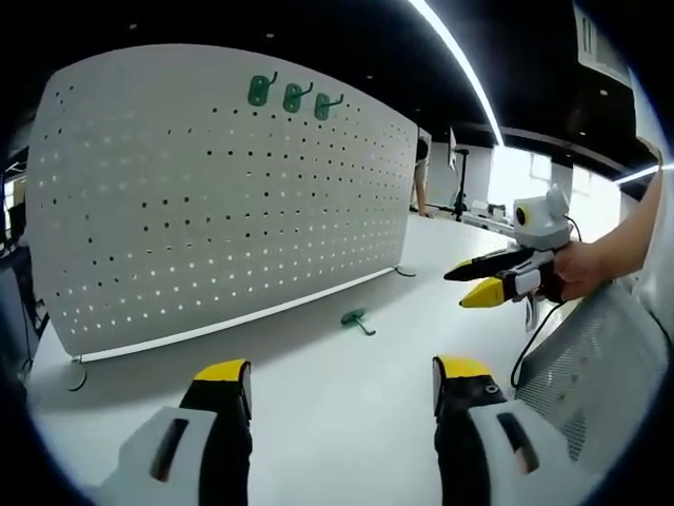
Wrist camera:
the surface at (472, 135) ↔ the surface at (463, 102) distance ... 1674 mm
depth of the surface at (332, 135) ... 305 mm
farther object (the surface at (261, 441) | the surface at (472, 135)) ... the surface at (472, 135)
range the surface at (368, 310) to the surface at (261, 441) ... 270 mm
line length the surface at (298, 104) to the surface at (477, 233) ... 1493 mm
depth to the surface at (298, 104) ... 248 mm
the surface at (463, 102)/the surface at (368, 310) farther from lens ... the surface at (463, 102)
